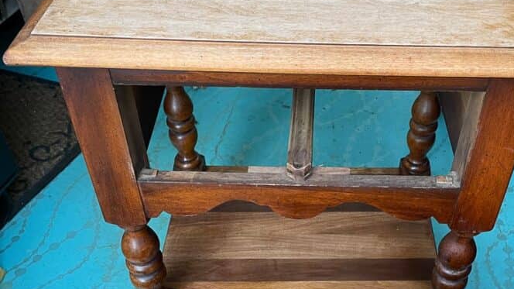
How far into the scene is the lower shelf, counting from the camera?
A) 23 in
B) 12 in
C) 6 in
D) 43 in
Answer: D) 43 in
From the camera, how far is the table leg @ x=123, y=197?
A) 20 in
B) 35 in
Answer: B) 35 in
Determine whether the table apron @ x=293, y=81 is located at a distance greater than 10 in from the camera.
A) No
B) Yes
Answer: B) Yes
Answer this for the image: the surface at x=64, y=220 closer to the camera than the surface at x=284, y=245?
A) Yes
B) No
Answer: B) No
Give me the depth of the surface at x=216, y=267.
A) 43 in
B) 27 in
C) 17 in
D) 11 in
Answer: A) 43 in
